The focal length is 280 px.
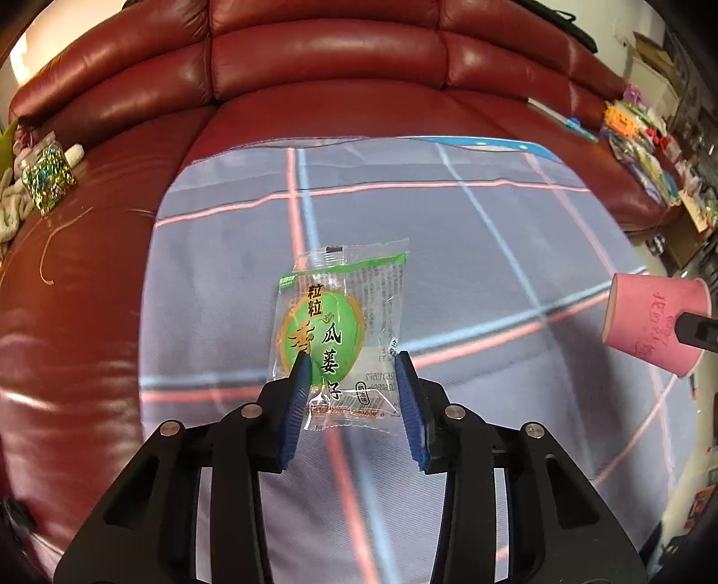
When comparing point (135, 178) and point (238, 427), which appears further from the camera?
point (135, 178)

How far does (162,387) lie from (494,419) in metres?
0.215

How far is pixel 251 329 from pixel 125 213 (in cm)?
29.9

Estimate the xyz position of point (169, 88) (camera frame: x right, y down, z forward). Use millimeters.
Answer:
(-497, -557, 474)

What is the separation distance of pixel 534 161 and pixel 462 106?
0.403 meters

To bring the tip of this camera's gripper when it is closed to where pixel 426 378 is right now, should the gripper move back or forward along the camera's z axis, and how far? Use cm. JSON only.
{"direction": "forward", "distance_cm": 2.7}

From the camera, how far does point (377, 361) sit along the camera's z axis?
123mm

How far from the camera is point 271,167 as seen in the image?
25.0 cm

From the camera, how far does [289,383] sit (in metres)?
0.096

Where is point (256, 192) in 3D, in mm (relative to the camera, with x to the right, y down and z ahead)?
(-88, -93, 234)

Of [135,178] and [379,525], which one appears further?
[135,178]

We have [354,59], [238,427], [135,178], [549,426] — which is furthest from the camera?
[354,59]

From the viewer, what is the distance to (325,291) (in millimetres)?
147

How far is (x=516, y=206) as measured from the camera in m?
0.248

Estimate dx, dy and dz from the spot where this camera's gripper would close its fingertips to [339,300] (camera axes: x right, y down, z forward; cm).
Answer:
(-0.6, -3.1, 1.0)

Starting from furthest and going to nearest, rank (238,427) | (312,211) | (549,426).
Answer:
(312,211), (549,426), (238,427)

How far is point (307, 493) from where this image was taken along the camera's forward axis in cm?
12.0

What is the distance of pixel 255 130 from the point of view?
40.3 centimetres

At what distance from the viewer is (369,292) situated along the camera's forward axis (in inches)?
5.63

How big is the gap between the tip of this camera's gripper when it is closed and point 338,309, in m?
0.028

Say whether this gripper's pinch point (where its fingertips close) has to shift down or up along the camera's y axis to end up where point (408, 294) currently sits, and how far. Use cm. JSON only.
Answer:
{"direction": "up", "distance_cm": 3.3}

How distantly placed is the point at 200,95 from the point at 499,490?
3.039 feet

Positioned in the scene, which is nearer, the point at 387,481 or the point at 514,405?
the point at 387,481

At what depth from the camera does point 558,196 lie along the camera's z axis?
27.2cm

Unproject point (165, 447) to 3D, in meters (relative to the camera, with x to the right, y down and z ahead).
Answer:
(-0.054, 0.045, 0.057)

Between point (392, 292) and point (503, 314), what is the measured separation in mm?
100

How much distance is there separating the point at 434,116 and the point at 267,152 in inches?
16.26
